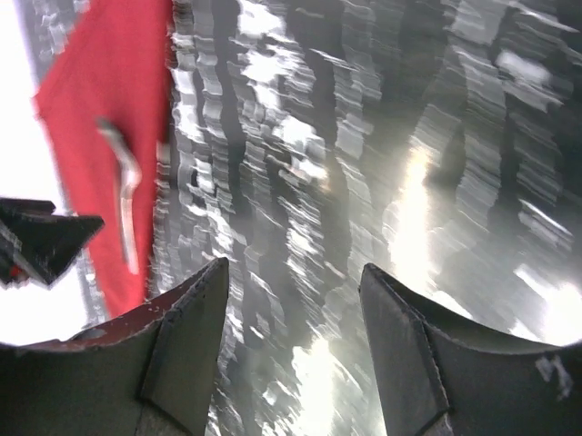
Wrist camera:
(1) From where this photo was taken, how far away is point (71,366)?
Solution: 1.8 in
(2) Which one is more distant from the lens: point (185,203) or point (415,253)?
Solution: point (185,203)
(3) Where along the depth axis is point (525,118), counting from the camera?
Solution: 6.4 in
(4) camera to point (189,331) distance pls
Solution: 3.7 in
(5) As seen in the photo, which lies farther from the camera: point (392,199) or point (303,203)?
Solution: point (303,203)
